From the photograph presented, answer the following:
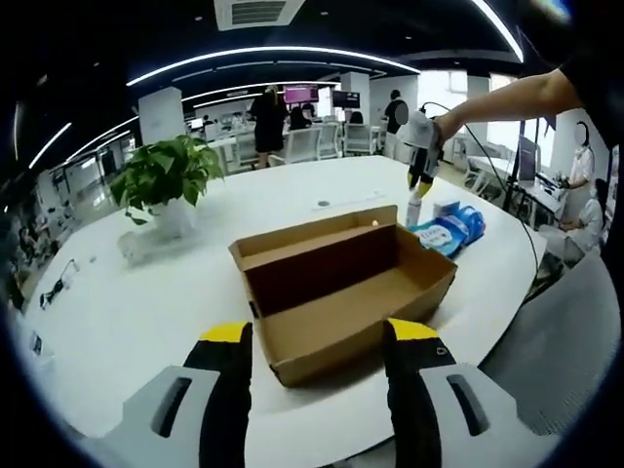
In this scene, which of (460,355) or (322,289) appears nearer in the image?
(460,355)

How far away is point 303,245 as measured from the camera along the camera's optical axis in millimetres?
445

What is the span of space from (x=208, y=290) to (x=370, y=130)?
344.6cm

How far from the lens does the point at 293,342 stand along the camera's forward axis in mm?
268

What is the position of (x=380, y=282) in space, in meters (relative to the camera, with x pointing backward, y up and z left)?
(-0.366, -0.094, -0.115)

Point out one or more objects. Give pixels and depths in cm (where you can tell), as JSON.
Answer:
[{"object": "open shoe box", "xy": [341, 283], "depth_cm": 36.7}, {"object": "white bench", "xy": [127, 312]}]

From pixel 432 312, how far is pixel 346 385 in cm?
18.9

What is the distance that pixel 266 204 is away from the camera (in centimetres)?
68.3

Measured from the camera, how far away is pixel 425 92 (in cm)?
420.4

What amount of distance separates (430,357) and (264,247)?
407 mm

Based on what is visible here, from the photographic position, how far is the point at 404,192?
2.434 feet

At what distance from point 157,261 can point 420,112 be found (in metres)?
0.707

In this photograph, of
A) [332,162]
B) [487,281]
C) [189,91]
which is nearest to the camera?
[487,281]

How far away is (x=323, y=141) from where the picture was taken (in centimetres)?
255.3

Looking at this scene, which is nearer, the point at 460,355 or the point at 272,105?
the point at 460,355

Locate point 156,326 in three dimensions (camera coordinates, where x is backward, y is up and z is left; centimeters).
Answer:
(-26.6, -17.8, 30.7)

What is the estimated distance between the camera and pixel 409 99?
4749mm

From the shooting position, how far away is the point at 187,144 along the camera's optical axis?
1.567ft
